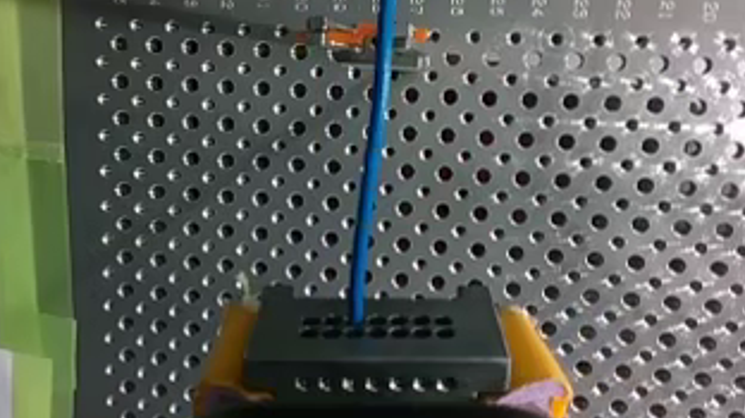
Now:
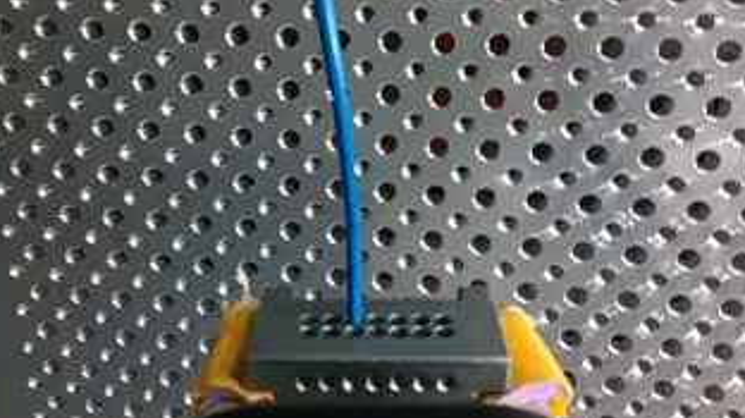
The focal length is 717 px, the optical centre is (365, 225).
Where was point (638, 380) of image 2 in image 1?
out of view
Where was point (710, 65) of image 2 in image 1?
[611, 380]
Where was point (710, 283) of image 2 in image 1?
out of view
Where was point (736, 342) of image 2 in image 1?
out of view
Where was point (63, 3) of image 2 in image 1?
[173, 311]
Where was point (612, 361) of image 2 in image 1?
out of view
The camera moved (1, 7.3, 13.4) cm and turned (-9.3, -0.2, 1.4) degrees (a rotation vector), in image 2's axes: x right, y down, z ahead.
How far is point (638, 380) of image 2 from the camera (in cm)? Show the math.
Same point in image 1: out of view, so can't triangulate
Depth ≈ 30.7 cm
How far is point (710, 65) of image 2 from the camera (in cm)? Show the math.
Same point in image 1: (611, 380)
Lens distortion: small
With the camera's turn undone = (611, 380) rotated by (9.3, 0.2, -1.4) degrees = (611, 256)
Shift in y = 256 − 65 = 191 px
Pixels from centre = 256 − 225 = 31 px
Depth = (focal length × move down − pixels from centre × move ahead) ÷ shift = (717 × 7.3 − 31 × 13.4) ÷ 191 = (5234.1 − 415.4) ÷ 191 = 4818.7 ÷ 191 = 25.2 cm
